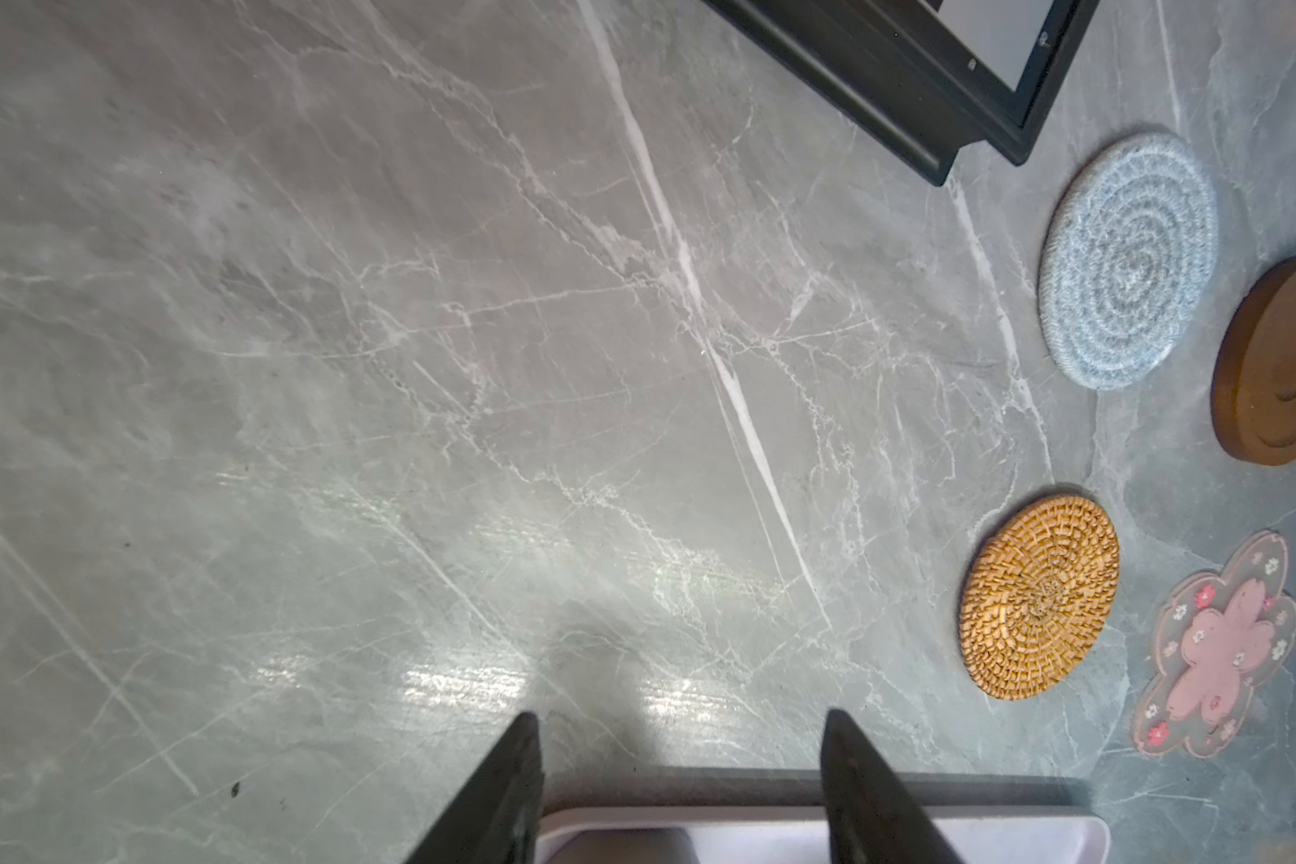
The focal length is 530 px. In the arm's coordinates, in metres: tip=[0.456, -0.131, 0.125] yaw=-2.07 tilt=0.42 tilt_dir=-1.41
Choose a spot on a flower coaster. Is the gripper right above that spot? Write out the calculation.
Flower coaster: at (1229, 621)
Spot straight below the gripper: (589, 525)
Error right in the picture ≈ 0.408 m
Error up in the picture ≈ -0.113 m
Picture right, in the arm's axes = (cos(yaw), sin(yaw)) = (cos(-2.07), sin(-2.07)) = (-0.479, -0.878)
Picture up, in the arm's axes = (-sin(yaw), cos(yaw)) = (0.878, -0.479)
Move = error right × picture right + error up × picture up = 0.408 × (-0.479, -0.878) + (-0.113) × (0.878, -0.479) = (-0.295, -0.304) m
Target = tip + move = (0.456, -0.131) + (-0.295, -0.304) = (0.161, -0.435) m
Length of the move = √((-0.295)² + (-0.304)²) = 0.424 m
Lined up (within 0.02 m)? 0.424 ≥ 0.02, so no
